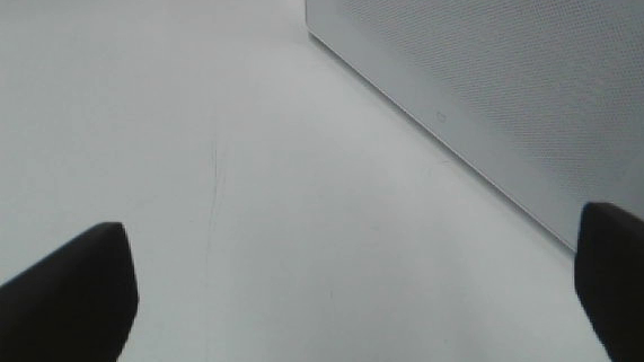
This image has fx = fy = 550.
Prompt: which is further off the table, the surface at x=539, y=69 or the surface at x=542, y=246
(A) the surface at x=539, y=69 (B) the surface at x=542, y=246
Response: (A)

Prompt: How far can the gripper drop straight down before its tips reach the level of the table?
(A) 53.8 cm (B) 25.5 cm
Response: (B)

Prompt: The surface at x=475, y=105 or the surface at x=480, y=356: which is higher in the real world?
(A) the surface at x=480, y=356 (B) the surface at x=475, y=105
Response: (B)

